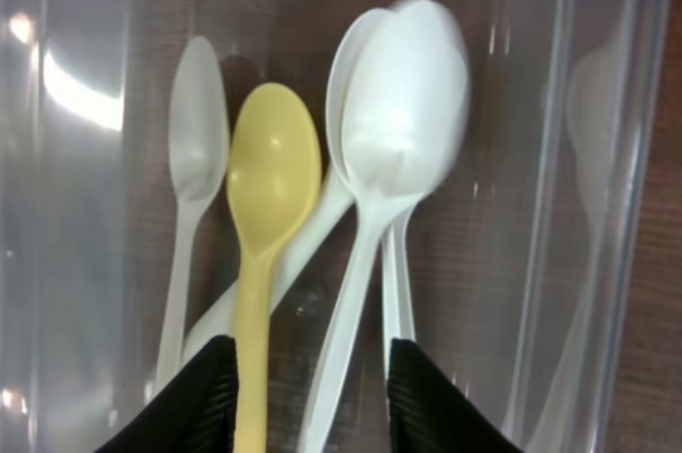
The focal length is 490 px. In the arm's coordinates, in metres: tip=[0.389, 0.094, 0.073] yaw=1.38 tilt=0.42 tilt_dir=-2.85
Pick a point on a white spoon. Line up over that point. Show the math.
White spoon: pixel (335, 204)
Spot straight below the gripper: (354, 273)
Error right in the image ~ -0.006 m
Error up in the image ~ 0.024 m
Image right, in the arm's axes = (cos(yaw), sin(yaw)) = (cos(1.38), sin(1.38)) = (0.190, 0.982)
Image up, in the arm's axes = (-sin(yaw), cos(yaw)) = (-0.982, 0.190)
Move = error right * image right + error up * image up = -0.006 * (0.190, 0.982) + 0.024 * (-0.982, 0.190) = (-0.025, -0.001) m
New position = tip + move = (0.389, 0.094) + (-0.025, -0.001) = (0.364, 0.093) m
Length of the move = sqrt((-0.025)**2 + (-0.001)**2) = 0.025 m
Lined up before the move (within 0.02 m)? 0.025 >= 0.02, so no
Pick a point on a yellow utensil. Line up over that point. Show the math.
Yellow utensil: pixel (275, 152)
Spot straight below the gripper: (354, 273)
Error right in the image ~ -0.025 m
Error up in the image ~ 0.041 m
Image right, in the arm's axes = (cos(yaw), sin(yaw)) = (cos(1.38), sin(1.38)) = (0.190, 0.982)
Image up, in the arm's axes = (-sin(yaw), cos(yaw)) = (-0.982, 0.190)
Move = error right * image right + error up * image up = -0.025 * (0.190, 0.982) + 0.041 * (-0.982, 0.190) = (-0.045, -0.017) m
New position = tip + move = (0.389, 0.094) + (-0.045, -0.017) = (0.344, 0.077) m
Length of the move = sqrt((-0.045)**2 + (-0.017)**2) = 0.048 m
Lined up before the move (within 0.02 m)? 0.048 >= 0.02, so no
